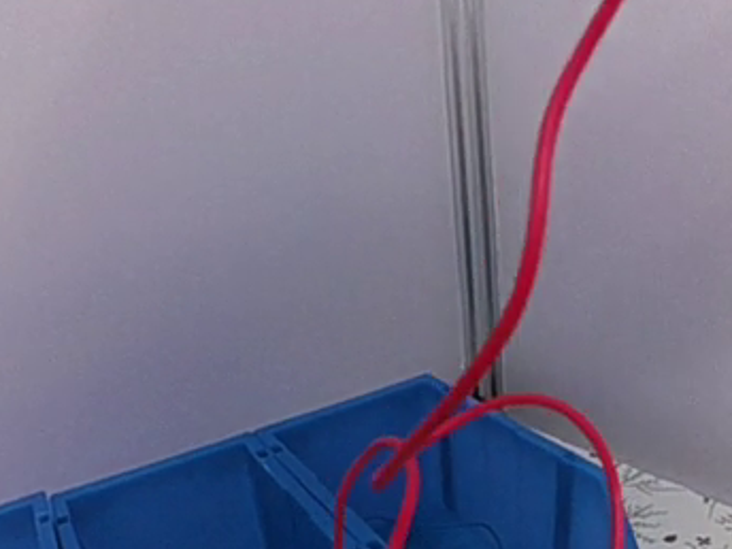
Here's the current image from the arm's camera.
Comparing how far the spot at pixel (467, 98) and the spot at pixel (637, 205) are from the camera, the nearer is the spot at pixel (637, 205).
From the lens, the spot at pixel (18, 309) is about 19.7 inches away.
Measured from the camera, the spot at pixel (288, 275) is 25.3 inches away.
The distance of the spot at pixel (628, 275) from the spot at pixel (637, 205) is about 2.6 inches.
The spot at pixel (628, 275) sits 24.8 inches from the camera.
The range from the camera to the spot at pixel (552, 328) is 28.4 inches.
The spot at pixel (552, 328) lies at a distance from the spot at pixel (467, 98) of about 9.8 inches.
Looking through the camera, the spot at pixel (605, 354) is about 26.4 inches away.
